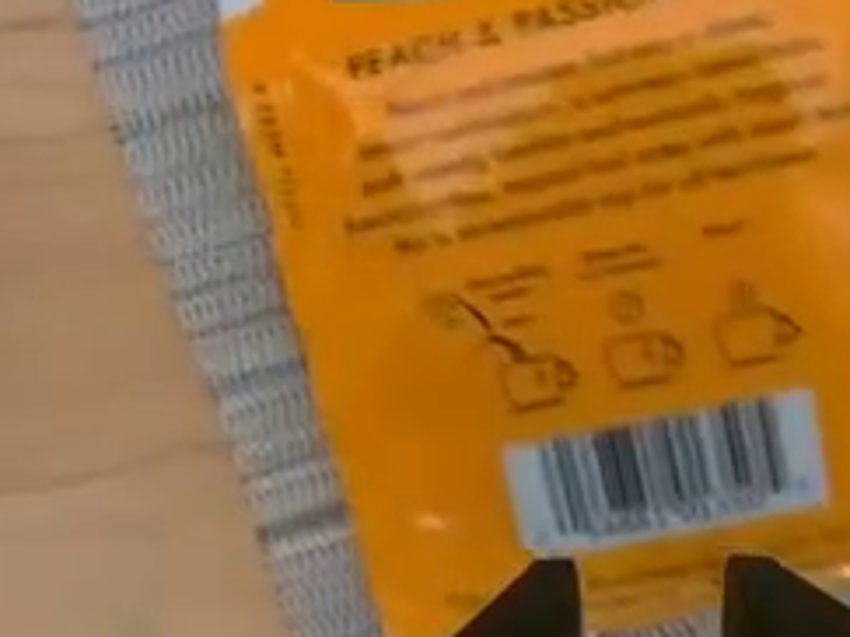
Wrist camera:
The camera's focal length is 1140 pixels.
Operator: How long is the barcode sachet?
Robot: roughly 0.031 m
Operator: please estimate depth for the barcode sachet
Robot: roughly 0.113 m
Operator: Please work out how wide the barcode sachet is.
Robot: roughly 0.012 m
